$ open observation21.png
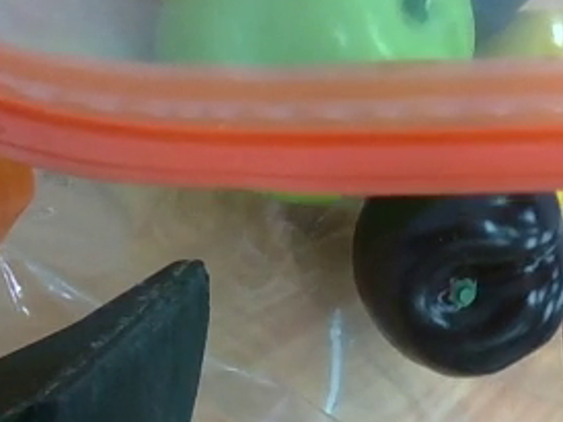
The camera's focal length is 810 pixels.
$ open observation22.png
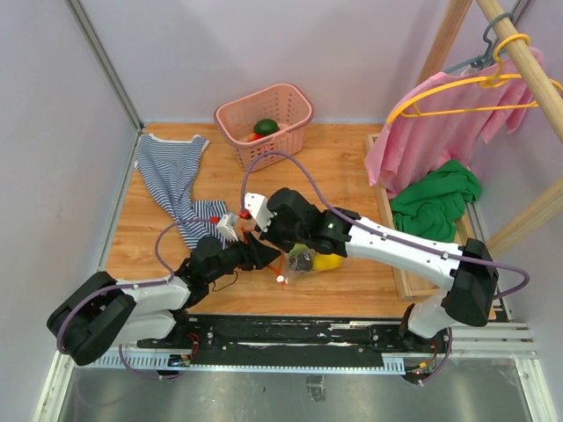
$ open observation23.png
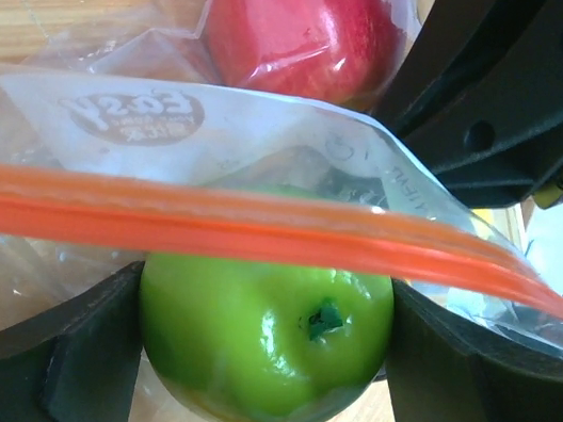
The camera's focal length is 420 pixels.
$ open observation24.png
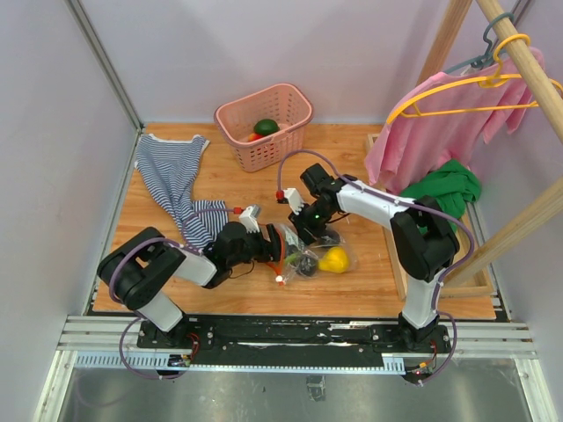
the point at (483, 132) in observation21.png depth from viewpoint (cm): 9
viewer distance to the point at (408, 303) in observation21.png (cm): 22
